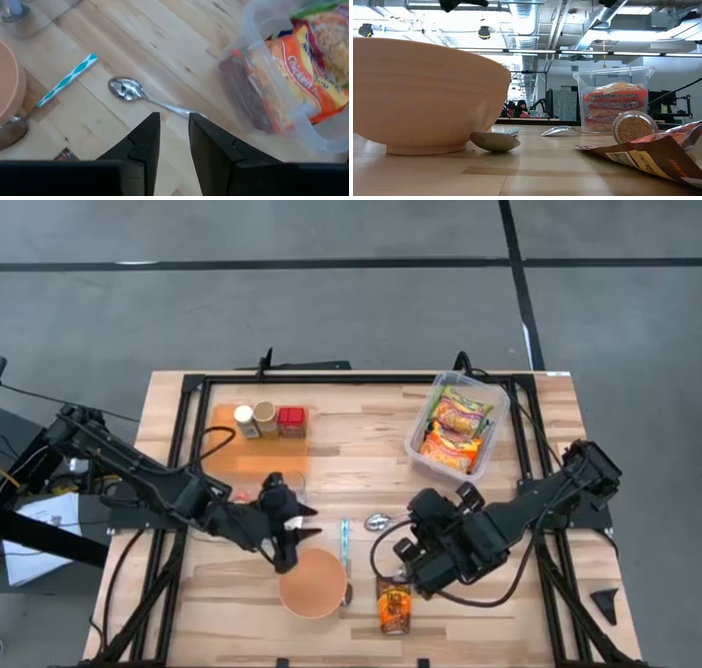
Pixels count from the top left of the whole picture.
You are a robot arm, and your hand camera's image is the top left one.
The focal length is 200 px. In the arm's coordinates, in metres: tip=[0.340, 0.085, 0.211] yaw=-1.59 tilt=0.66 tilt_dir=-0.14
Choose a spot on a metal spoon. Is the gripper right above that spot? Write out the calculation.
Metal spoon: pixel (127, 90)
Where the gripper would land: (149, 137)
Error right in the picture ≈ -0.040 m
Error up in the picture ≈ 0.077 m
Picture right, in the arm's axes = (cos(yaw), sin(yaw)) = (cos(-1.59), sin(-1.59)) = (-0.019, -1.000)
Picture up, in the arm's axes = (-sin(yaw), cos(yaw)) = (1.000, -0.019)
Move = error right × picture right + error up × picture up = -0.040 × (-0.019, -1.000) + 0.077 × (1.000, -0.019) = (0.078, 0.039) m
Goal = tip + move = (0.340, 0.085) + (0.078, 0.039) = (0.418, 0.124) m
Length of the move = √(0.078² + 0.039²) = 0.087 m
Lined up (within 0.02 m)? 0.087 ≥ 0.02, so no
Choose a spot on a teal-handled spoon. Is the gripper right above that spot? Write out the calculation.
Teal-handled spoon: pixel (69, 77)
Where the gripper would land: (149, 137)
Error right in the picture ≈ -0.133 m
Error up in the picture ≈ 0.091 m
Picture right, in the arm's axes = (cos(yaw), sin(yaw)) = (cos(-1.59), sin(-1.59)) = (-0.019, -1.000)
Picture up, in the arm's axes = (-sin(yaw), cos(yaw)) = (1.000, -0.019)
Move = error right × picture right + error up × picture up = -0.133 × (-0.019, -1.000) + 0.091 × (1.000, -0.019) = (0.094, 0.131) m
Goal = tip + move = (0.340, 0.085) + (0.094, 0.131) = (0.434, 0.216) m
Length of the move = √(0.094² + 0.131²) = 0.161 m
Lined up (within 0.02 m)? 0.161 ≥ 0.02, so no
